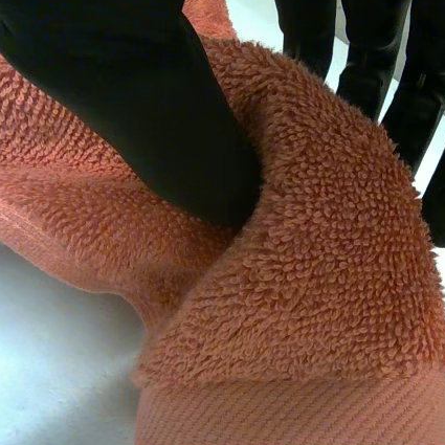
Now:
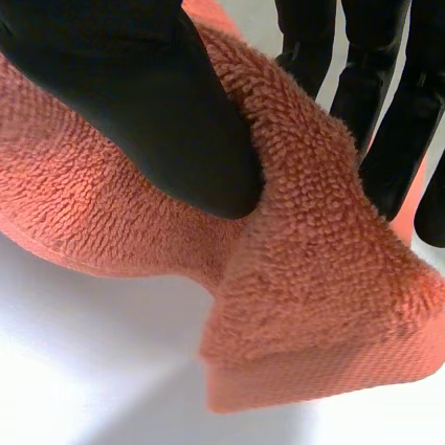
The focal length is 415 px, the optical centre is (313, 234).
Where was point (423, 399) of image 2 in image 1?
out of view
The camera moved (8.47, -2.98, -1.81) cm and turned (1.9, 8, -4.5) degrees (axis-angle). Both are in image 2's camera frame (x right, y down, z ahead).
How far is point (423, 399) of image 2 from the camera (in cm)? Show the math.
Same point in image 1: out of view, so can't triangulate
Depth by eye ≈ 36.5 cm
